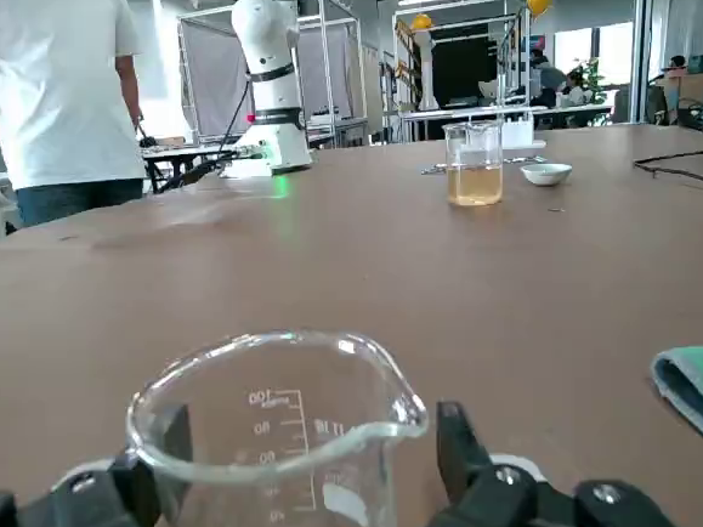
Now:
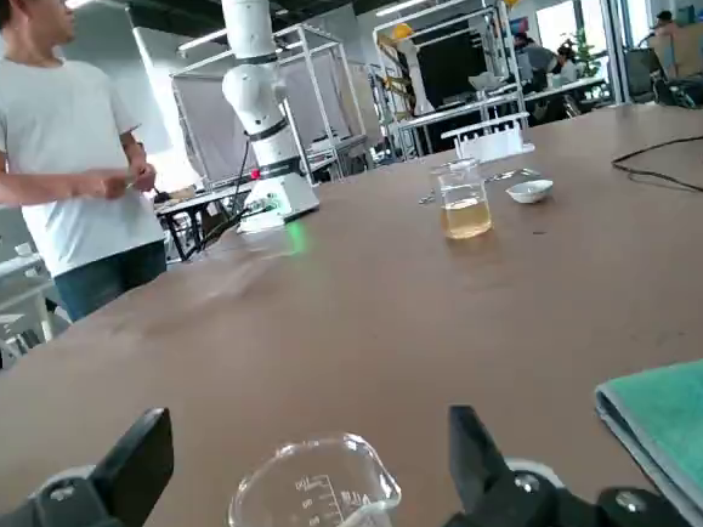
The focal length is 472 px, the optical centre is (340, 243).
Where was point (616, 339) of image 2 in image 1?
[661, 313]
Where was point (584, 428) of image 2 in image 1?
[635, 399]
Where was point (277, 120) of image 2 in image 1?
[283, 64]
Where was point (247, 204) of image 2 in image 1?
[235, 148]
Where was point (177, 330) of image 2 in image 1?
[135, 249]
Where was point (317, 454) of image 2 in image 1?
[295, 352]
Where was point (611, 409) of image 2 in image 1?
[676, 383]
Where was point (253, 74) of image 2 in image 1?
[267, 7]
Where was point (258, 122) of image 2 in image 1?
[262, 60]
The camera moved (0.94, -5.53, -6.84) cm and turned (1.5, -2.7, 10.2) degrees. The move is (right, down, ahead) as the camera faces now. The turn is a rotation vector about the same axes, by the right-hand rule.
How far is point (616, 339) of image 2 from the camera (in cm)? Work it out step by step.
Match in image 1: (661, 313)
Lens distortion: small
With the camera's turn undone = (661, 313) rotated by (-1.5, 2.7, -10.2) degrees = (704, 266)
Parallax in x = 704 - 616 = 88 px
Pixels from centre = 704 - 340 = 364 px
Depth = (focal length * move right - pixels from centre * move ahead) / parallax = (472 * 0.94 - 364 * (-6.84)) / 88 = (443.68 - (-2489.76)) / 88 = 2933.44 / 88 = 33.3 cm
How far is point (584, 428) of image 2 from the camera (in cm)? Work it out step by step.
Match in image 1: (635, 399)
Lens distortion: small
With the camera's turn undone = (635, 399) rotated by (-1.5, 2.7, -10.2) degrees = (695, 359)
Parallax in x = 695 - 584 = 111 px
Pixels from centre = 695 - 340 = 355 px
Depth = (focal length * move right - pixels from centre * move ahead) / parallax = (472 * 0.94 - 355 * (-6.84)) / 111 = (443.68 - (-2428.2)) / 111 = 2871.88 / 111 = 25.9 cm
